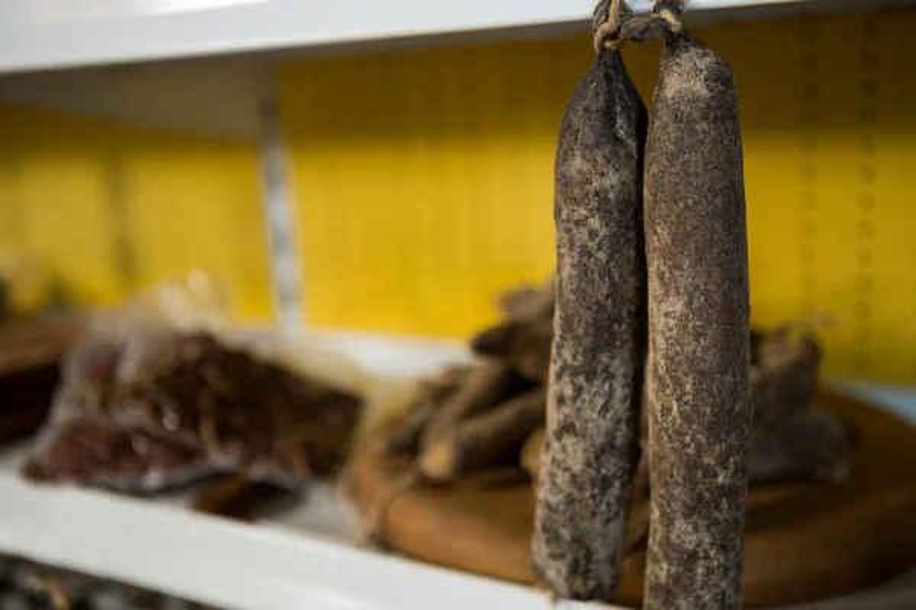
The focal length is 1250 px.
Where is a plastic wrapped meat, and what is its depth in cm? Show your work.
Pixel: (193, 412)
Edge pixels: (55, 406), (354, 424)
Apparent size = √((354 - 55)² + (424 - 406)²) = 300 px
Physical size ≈ 26.0 cm
Distance from the camera = focal length · physical size / apparent size = 1250 · 26.0 / 300 = 108.3 cm
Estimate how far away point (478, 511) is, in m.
0.893
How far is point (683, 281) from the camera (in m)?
0.702
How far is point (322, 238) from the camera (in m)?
1.381
